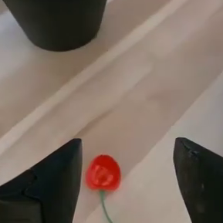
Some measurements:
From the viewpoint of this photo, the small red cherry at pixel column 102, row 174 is 17.1 centimetres away.
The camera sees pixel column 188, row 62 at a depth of 24.2 centimetres.
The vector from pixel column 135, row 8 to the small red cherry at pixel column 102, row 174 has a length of 18.7 centimetres.
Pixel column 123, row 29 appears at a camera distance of 25.7 centimetres.
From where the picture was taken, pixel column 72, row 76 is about 22.7 centimetres away.
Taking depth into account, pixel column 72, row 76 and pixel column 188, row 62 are 11.2 centimetres apart.
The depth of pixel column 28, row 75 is 22.5 centimetres.
